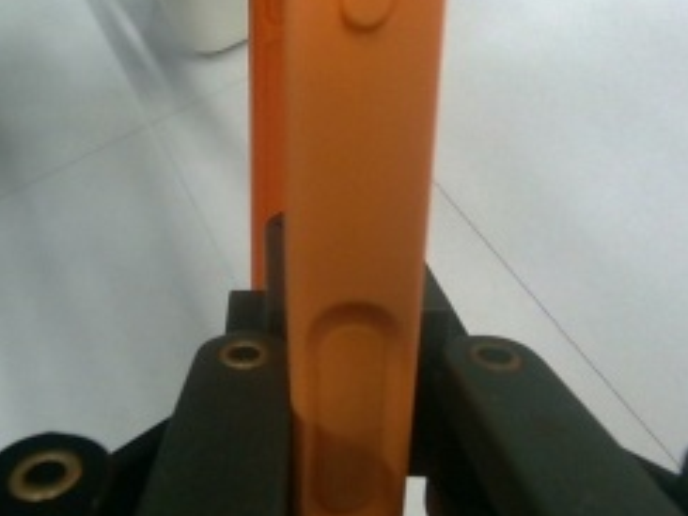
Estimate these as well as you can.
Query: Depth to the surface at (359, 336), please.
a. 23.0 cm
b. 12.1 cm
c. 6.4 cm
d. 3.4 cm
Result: c. 6.4 cm
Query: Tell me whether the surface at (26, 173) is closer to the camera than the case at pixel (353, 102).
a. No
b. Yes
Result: a. No
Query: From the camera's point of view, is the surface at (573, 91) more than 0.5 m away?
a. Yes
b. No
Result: b. No
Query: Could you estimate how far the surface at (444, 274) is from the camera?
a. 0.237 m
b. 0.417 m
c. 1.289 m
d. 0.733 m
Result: a. 0.237 m
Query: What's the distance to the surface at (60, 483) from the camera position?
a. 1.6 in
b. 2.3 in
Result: b. 2.3 in
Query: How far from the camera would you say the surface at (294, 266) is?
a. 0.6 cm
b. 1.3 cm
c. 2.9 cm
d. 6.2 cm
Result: d. 6.2 cm
